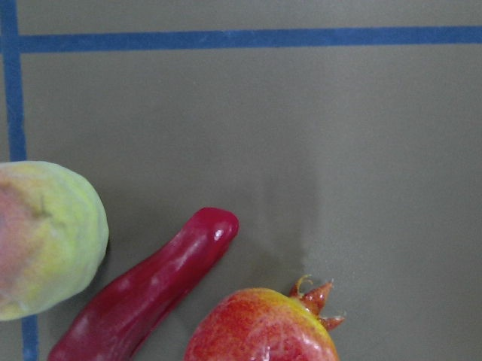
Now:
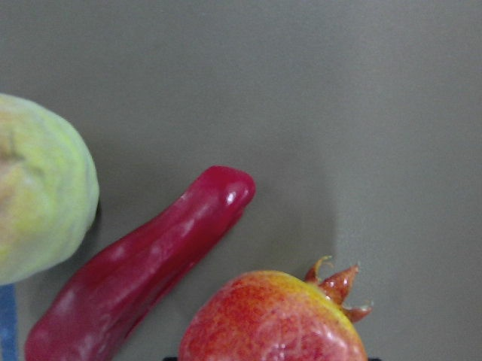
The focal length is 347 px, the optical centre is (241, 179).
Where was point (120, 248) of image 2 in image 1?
[126, 280]
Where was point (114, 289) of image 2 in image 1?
[121, 316]
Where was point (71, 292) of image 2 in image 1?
[85, 318]
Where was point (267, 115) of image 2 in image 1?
[249, 163]
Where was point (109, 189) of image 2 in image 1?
[117, 228]
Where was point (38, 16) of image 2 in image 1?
[58, 87]
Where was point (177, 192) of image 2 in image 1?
[174, 230]
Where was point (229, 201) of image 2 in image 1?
[216, 238]
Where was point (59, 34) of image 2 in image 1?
[75, 101]
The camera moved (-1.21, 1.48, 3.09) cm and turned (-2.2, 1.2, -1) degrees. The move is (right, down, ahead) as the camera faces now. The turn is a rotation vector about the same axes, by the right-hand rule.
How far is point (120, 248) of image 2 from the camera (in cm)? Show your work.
In image 1: (126, 280)
Lens distortion: small
Corrected for the turn = (126, 280) rotated by (2.2, -1.2, 1) degrees = (117, 264)
Disparity in y = 264 - 248 = 16 px
Pixels from centre = 264 - 179 = 85 px
Depth = (focal length * move down - pixels from centre * move ahead) / disparity = (347 * 1.48 - 85 * 3.09) / 16 = (513.56 - 262.65) / 16 = 250.91 / 16 = 15.7 cm
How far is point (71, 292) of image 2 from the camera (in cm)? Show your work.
In image 1: (85, 318)
Lens distortion: small
Corrected for the turn = (85, 318) rotated by (2.2, -1.2, 1) degrees = (76, 301)
Disparity in y = 301 - 292 = 9 px, too small to triangulate
Depth by eye: about 14.6 cm
